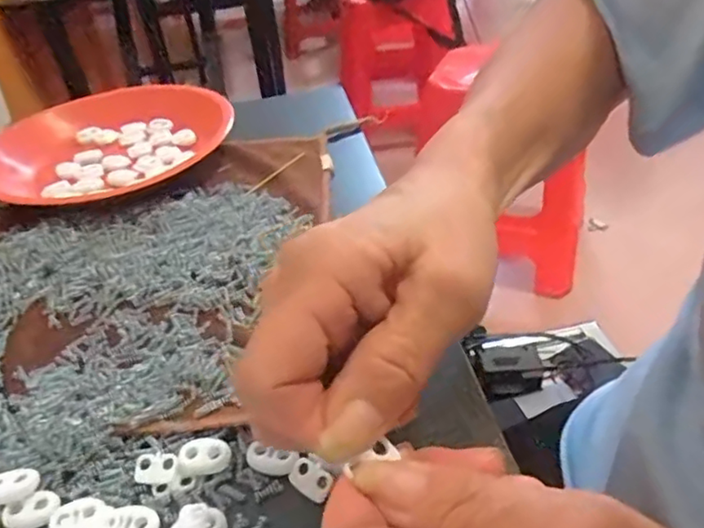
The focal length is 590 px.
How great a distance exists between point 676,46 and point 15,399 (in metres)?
0.353

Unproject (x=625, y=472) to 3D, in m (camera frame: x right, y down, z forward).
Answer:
(0.138, 0.107, 0.305)

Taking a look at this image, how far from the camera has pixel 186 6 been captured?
1.356 m

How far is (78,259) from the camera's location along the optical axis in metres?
0.354

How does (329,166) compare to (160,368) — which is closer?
(160,368)

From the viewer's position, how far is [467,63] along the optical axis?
1.409m

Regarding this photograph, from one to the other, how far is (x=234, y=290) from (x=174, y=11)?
1175 mm

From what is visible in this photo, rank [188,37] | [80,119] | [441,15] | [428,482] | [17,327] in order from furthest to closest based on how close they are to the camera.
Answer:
[441,15], [188,37], [80,119], [17,327], [428,482]

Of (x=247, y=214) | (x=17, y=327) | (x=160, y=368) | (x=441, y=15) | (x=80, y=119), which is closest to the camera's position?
(x=160, y=368)

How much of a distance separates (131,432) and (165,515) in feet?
0.144

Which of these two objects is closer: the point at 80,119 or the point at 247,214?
the point at 247,214

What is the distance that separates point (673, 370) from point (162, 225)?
308 millimetres

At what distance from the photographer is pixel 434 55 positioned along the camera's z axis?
2.208 metres

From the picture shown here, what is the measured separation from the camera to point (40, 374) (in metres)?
0.284

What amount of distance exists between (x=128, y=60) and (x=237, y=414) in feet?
3.817

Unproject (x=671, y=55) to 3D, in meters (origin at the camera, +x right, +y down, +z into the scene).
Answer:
(0.149, -0.097, 0.289)

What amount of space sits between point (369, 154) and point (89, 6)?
801 millimetres

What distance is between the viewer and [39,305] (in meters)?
0.331

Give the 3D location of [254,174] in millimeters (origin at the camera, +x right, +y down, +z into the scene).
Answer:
(-72, -66, 430)

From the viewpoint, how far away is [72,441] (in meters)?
0.249

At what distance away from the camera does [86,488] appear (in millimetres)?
239

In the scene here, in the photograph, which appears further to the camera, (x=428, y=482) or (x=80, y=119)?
(x=80, y=119)

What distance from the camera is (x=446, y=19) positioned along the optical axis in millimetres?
2182
